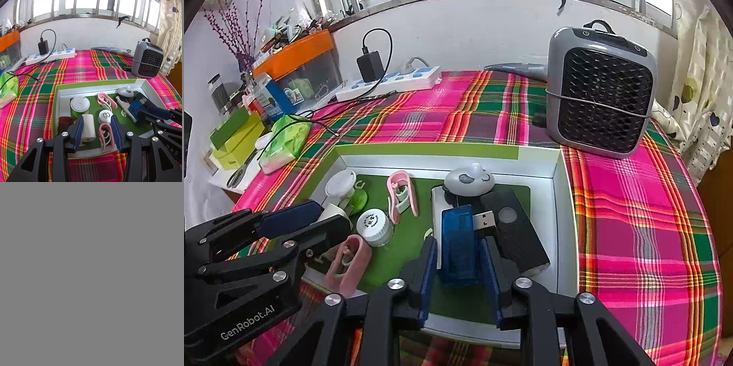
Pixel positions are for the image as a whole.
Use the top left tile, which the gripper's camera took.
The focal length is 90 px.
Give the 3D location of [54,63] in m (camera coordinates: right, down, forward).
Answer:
(-0.154, -0.116, 0.324)

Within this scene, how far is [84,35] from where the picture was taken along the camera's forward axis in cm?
47.3

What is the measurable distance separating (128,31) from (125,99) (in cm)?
57.5

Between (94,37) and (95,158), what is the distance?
0.603 m

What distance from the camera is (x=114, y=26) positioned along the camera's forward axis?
447 mm

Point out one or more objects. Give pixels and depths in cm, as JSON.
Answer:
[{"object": "pink clip", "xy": [105, 134], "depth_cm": 13.2}, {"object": "white cap", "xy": [105, 116], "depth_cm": 14.7}, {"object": "grey fan heater", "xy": [148, 60], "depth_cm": 21.8}, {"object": "white cylinder", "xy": [88, 128], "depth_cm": 11.8}, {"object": "black charger", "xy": [43, 47], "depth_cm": 31.2}, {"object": "green-lined box lid", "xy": [57, 95], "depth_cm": 17.8}]

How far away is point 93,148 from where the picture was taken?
0.122 m

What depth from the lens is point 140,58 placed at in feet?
0.725

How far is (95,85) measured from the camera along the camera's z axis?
199 millimetres

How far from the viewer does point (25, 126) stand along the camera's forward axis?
13.9 centimetres

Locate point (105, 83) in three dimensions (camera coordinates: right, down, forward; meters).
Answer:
(0.033, -0.018, 0.198)

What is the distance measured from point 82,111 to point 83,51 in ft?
1.198

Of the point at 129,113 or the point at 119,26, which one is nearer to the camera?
the point at 129,113

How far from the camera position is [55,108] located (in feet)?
0.494

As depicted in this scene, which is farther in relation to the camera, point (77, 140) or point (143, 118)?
point (143, 118)

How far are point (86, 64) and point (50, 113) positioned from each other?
8.73 inches

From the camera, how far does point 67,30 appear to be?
42.4 cm

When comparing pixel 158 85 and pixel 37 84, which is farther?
pixel 158 85
